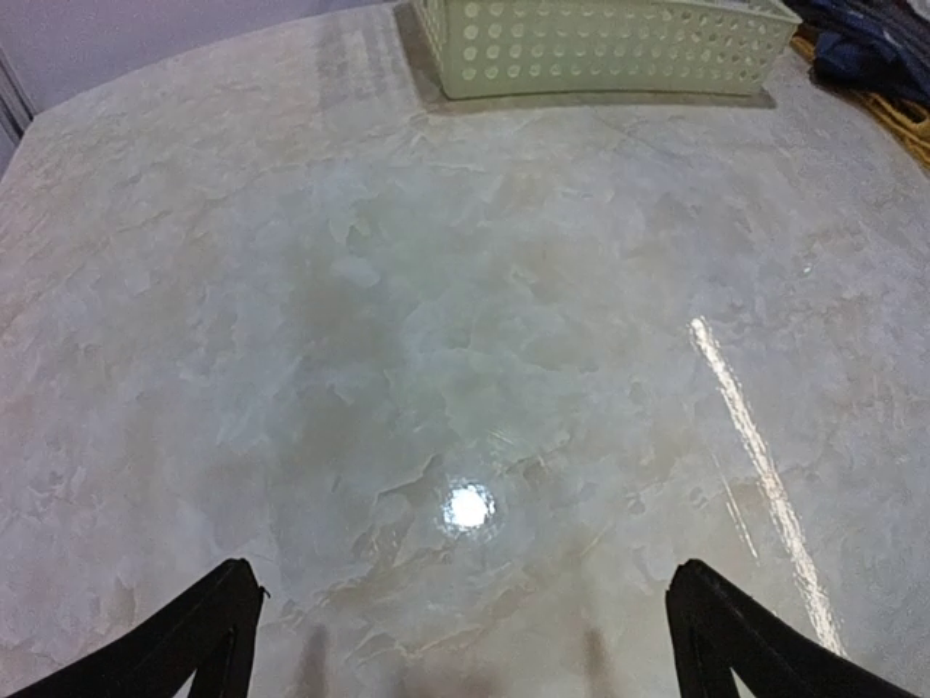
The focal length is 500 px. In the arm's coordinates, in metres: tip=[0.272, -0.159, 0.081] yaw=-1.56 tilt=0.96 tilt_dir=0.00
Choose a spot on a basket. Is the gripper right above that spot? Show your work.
Basket: at (491, 47)
Going straight down, the gripper lands at: (457, 600)
Gap right in the image ~ 0.018 m
Gap up in the image ~ 0.296 m
Image right, in the arm's axes = (cos(yaw), sin(yaw)) = (cos(-1.56), sin(-1.56)) = (0.011, -1.000)
Image up, in the arm's axes = (-sin(yaw), cos(yaw)) = (1.000, 0.011)
Move = gap right * image right + gap up * image up = 0.018 * (0.011, -1.000) + 0.296 * (1.000, 0.011) = (0.296, -0.015) m
Target = tip + move = (0.272, -0.159) + (0.296, -0.015) = (0.568, -0.174) m
Length of the move = sqrt(0.296**2 + (-0.015)**2) = 0.296 m
Lined up (within 0.02 m)? 0.296 >= 0.02, so no
